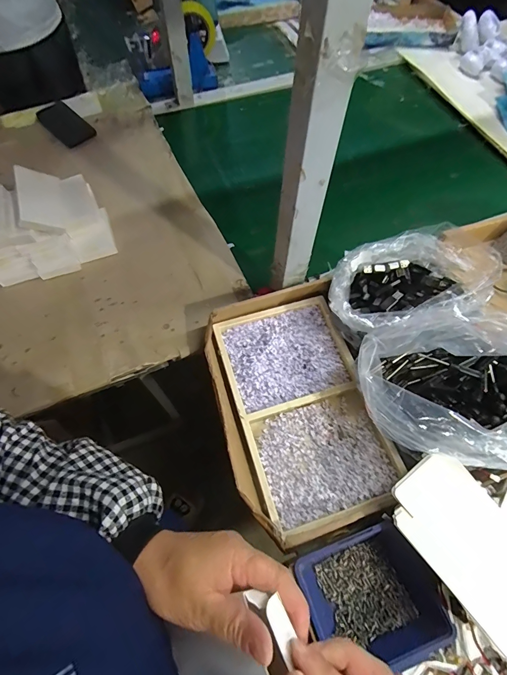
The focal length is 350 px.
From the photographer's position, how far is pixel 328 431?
509mm

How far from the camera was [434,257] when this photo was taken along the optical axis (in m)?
0.51

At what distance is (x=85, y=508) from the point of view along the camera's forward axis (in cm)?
25.5

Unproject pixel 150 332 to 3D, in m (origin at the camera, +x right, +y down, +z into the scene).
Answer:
(-0.177, -0.009, 0.594)

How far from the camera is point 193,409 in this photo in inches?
42.39

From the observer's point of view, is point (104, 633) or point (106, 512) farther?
point (106, 512)

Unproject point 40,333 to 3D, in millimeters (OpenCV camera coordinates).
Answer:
(-366, -7, 594)

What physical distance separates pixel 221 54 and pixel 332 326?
0.91 m

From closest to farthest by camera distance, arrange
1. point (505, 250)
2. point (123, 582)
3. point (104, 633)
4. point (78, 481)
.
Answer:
point (104, 633)
point (123, 582)
point (78, 481)
point (505, 250)

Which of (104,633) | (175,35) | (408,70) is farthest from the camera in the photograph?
(408,70)

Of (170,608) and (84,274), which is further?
(84,274)

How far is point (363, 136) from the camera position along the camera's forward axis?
86.5 cm

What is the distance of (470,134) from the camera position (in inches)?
34.52

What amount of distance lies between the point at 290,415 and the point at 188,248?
389 millimetres

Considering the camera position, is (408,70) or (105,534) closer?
(105,534)

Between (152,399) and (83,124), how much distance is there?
1019 mm

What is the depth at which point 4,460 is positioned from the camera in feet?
0.91

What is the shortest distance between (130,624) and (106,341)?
0.45 meters

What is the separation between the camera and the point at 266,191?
0.71 metres

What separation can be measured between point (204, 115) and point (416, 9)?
83.6 cm

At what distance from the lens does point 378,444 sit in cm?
50.1

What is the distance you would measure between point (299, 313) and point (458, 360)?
0.24m

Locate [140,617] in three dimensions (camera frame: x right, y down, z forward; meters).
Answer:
(-0.070, 0.174, 0.215)
